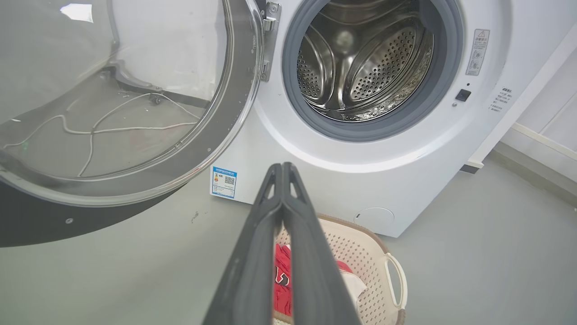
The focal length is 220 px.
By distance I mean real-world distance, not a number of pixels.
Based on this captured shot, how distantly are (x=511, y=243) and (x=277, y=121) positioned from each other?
1.05 m

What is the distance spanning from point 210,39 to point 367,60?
0.65m

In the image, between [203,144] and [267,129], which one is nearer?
[203,144]

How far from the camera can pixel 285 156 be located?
0.56m

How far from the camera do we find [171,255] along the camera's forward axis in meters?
0.55

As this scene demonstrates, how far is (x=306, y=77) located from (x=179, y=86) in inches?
23.94

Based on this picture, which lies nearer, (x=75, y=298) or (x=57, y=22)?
(x=57, y=22)

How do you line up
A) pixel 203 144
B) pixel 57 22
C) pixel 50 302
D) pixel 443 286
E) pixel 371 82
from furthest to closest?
1. pixel 371 82
2. pixel 443 286
3. pixel 50 302
4. pixel 203 144
5. pixel 57 22

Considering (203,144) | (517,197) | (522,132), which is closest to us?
(203,144)

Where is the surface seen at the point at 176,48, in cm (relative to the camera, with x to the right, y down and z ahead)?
(-13.0, -12.9, 25.8)

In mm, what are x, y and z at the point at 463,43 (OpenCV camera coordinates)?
(326, -209, 394)

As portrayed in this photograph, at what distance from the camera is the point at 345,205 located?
64.0 cm

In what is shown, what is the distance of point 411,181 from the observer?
56.4 cm

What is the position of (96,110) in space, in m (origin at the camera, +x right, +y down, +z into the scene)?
(-0.201, -0.049, 0.228)

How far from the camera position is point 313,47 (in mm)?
765

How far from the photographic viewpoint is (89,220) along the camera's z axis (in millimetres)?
284

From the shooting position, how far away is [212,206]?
68.9 cm

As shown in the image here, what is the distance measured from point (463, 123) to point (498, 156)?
1.43 metres

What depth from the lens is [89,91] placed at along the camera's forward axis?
0.704 ft

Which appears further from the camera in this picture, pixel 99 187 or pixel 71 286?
pixel 71 286

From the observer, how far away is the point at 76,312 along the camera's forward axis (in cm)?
41.6

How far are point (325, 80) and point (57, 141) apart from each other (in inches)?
30.25

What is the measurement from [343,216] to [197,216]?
43.2 centimetres
